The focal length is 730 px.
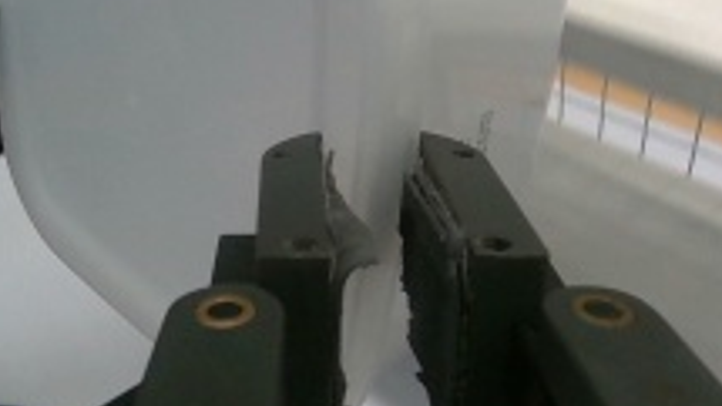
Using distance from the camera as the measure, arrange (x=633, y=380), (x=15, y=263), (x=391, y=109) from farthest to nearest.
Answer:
(x=15, y=263) > (x=391, y=109) > (x=633, y=380)

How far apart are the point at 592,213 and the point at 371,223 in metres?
0.30

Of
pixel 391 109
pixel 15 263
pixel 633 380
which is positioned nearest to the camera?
pixel 633 380

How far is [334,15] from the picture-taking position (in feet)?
0.34

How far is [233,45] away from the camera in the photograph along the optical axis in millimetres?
132

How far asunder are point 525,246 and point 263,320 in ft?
0.10

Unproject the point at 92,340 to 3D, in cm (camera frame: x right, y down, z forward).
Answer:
(-14.5, 7.4, 38.9)

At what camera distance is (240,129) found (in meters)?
0.14

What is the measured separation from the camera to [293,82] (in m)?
0.12

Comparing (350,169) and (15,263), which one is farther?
(15,263)

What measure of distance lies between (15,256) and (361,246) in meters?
0.40

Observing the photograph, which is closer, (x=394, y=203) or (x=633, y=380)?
(x=633, y=380)

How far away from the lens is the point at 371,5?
0.10 metres

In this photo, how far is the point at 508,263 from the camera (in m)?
0.08

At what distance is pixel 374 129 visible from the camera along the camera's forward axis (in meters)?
0.10

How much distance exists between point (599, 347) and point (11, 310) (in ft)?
1.36

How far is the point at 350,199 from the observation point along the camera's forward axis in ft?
0.36

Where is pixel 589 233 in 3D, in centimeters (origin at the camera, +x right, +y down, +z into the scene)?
(11.3, 1.4, 37.6)

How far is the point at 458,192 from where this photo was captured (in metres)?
0.09

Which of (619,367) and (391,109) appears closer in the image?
(619,367)

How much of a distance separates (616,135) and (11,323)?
36.0 centimetres

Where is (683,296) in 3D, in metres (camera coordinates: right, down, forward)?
(0.144, 0.042, 0.344)
